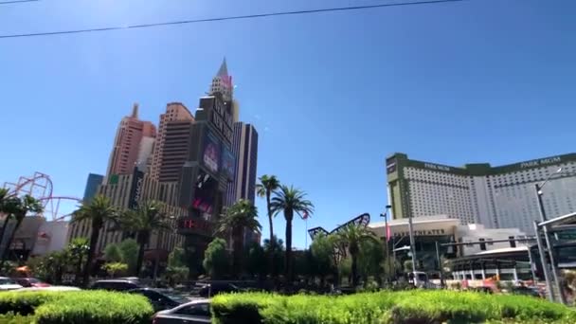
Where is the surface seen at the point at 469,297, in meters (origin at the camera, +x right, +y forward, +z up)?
(3.99, 8.16, -2.99)

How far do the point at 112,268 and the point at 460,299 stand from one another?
65528 millimetres

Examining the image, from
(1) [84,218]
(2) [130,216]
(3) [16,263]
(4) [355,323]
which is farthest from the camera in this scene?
(3) [16,263]

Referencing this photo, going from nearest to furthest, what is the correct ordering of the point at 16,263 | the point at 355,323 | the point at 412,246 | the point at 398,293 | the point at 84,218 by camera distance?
the point at 355,323, the point at 398,293, the point at 412,246, the point at 84,218, the point at 16,263

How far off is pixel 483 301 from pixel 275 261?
51.1 metres

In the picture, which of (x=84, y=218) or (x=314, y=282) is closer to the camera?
(x=84, y=218)

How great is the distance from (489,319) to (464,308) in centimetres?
61

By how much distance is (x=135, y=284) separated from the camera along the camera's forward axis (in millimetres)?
23734

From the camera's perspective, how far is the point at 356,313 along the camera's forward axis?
7.37m

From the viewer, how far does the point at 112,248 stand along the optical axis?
76.1 m

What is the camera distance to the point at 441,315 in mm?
7074

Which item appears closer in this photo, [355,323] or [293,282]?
[355,323]

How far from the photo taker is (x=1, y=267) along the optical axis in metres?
61.0

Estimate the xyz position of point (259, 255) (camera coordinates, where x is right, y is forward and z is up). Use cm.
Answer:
(-453, 5816, -1464)

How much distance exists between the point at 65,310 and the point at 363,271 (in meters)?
54.4

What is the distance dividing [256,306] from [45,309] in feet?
18.7

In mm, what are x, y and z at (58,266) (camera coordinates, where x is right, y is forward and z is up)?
(-37103, 59875, -16907)

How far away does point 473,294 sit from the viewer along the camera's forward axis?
8805 mm

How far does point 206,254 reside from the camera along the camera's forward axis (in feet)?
203

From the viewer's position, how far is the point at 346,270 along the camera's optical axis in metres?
63.3

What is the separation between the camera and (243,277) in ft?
191

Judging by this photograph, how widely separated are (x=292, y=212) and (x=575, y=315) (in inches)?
1701

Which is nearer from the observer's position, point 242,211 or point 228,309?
point 228,309
